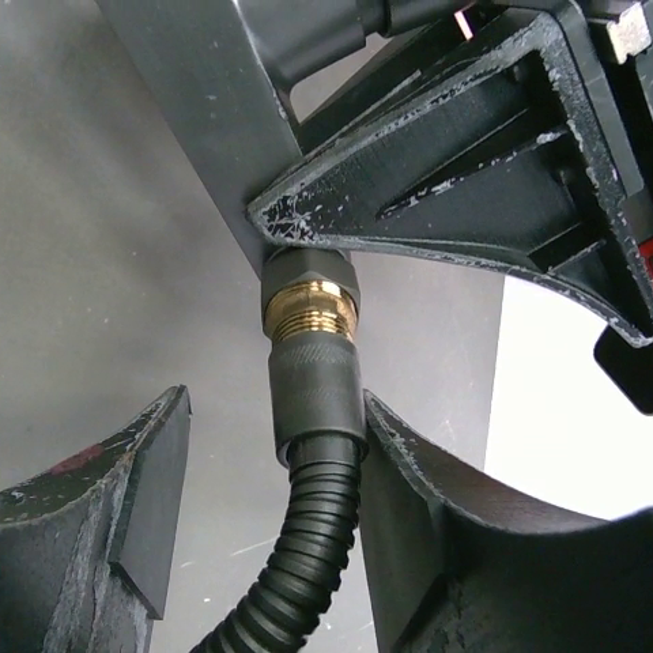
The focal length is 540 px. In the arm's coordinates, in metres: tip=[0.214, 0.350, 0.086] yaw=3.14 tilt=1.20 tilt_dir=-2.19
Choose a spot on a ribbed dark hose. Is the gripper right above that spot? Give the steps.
Ribbed dark hose: pixel (282, 606)
Where the gripper would land: (100, 385)
Offset right in the image ~ -0.046 m (measured in the arm's xy plane; from this camera angle, the point appears right of the landing spot)
Offset up in the image ~ -0.027 m
Image right, in the arm's axes = (cos(yaw), sin(yaw)) = (cos(3.14), sin(3.14)) = (-1.000, 0.002)
Image up, in the arm's axes = (-sin(yaw), cos(yaw)) = (-0.002, -1.000)
Move = offset right * image right + offset up * image up = -0.046 * (-1.000, 0.002) + (-0.027) * (-0.002, -1.000) = (0.046, 0.027) m
New position = tip + move = (0.214, 0.350) + (0.046, 0.027) = (0.260, 0.377) m
Length of the move = sqrt(0.046**2 + 0.027**2) = 0.053 m
Lined up (within 0.02 m)? 0.053 >= 0.02, so no
